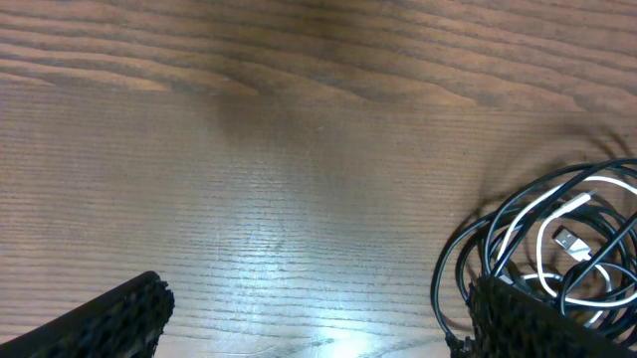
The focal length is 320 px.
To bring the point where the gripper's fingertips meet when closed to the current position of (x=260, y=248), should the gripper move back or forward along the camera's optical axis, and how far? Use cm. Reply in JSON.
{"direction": "forward", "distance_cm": 14.1}

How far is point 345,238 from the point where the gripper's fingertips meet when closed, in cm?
14.8

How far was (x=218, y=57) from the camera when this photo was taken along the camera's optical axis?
22.0 centimetres

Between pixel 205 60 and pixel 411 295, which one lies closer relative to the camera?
pixel 205 60

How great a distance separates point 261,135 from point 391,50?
0.365 feet

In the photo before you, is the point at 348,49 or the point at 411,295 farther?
the point at 411,295

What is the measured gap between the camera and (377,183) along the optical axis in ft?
0.786

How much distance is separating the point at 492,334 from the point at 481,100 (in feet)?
0.649

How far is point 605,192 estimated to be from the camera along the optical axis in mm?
257

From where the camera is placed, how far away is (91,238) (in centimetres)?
22.3

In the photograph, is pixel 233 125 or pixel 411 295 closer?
pixel 233 125

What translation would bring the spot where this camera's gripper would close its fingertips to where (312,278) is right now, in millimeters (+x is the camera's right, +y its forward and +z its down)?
(-6, 147, 41)

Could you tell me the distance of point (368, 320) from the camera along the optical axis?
0.250 metres

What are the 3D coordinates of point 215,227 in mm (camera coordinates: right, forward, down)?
(-75, 231, 34)

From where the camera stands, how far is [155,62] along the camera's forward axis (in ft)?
0.709

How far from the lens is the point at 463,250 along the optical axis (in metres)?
0.251

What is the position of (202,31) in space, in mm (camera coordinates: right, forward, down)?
(-80, 217, -100)

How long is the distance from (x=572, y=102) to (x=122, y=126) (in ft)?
1.088

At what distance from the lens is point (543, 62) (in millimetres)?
242

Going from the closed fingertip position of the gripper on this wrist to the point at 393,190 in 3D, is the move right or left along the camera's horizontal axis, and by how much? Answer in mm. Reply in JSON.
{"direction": "right", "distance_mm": 55}

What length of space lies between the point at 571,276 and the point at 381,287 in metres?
0.142

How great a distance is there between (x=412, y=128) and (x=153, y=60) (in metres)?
0.186

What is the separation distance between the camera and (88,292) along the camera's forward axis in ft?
0.745

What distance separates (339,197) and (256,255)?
7.4 centimetres

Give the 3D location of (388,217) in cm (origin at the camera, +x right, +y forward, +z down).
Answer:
(5.1, 24.3, 2.8)
